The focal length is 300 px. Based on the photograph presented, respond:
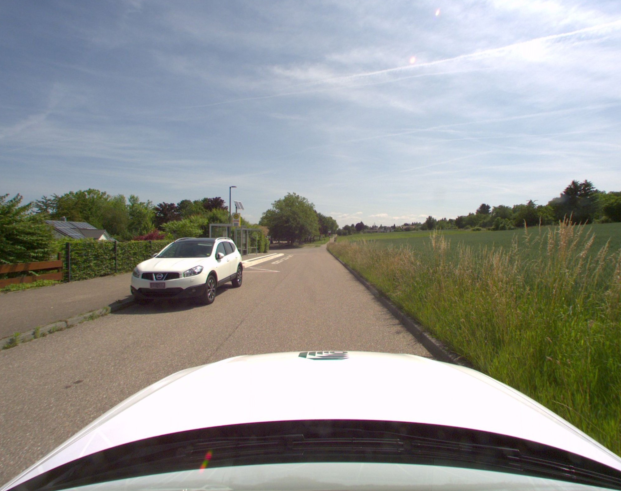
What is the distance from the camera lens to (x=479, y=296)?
3.81m

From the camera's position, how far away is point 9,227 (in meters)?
8.15

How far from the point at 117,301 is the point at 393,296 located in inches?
247

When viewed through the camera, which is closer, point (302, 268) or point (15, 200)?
point (15, 200)

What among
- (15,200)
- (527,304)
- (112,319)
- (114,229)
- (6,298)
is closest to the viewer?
(527,304)

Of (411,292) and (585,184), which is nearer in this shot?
(411,292)

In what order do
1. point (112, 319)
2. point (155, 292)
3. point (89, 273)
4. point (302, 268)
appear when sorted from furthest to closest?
point (302, 268), point (89, 273), point (155, 292), point (112, 319)

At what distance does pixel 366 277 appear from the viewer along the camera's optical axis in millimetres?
10236

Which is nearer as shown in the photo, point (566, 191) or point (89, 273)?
point (89, 273)

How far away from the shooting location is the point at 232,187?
86.8 ft

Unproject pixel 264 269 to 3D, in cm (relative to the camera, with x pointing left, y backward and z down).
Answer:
(257, -1698, 130)

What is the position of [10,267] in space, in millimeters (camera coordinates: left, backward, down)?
(7984, -8272, 556)

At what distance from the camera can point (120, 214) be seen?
69.4 m

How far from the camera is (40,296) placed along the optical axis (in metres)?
7.66

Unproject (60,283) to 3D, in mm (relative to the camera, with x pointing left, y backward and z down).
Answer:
(7811, -9678, 1173)

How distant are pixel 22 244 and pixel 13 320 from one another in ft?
15.8

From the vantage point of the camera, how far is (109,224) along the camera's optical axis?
68760 millimetres

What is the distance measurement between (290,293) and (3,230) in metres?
7.83

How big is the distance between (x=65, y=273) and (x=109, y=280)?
127cm

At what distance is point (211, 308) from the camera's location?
6.95 m

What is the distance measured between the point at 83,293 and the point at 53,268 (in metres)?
2.50

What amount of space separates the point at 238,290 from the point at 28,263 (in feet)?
19.1

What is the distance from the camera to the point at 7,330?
490cm
